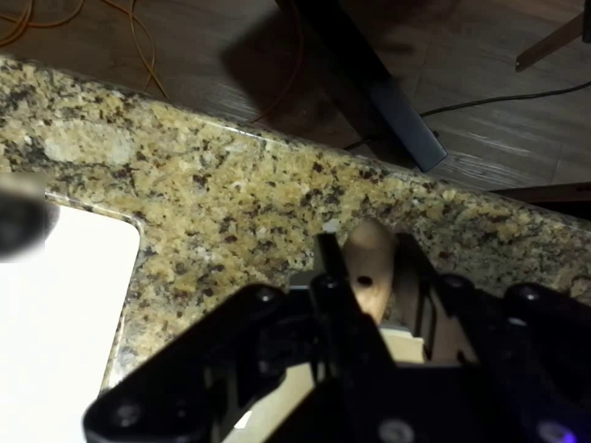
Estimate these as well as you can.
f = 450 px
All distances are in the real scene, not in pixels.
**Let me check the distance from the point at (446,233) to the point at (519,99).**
about 1079 mm

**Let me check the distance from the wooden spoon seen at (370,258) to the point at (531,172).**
about 1257 mm

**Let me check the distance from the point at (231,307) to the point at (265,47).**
about 1172 mm

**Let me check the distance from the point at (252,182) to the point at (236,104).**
about 904 mm

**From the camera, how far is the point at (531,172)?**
about 1247 mm

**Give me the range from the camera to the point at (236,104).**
about 1182 mm

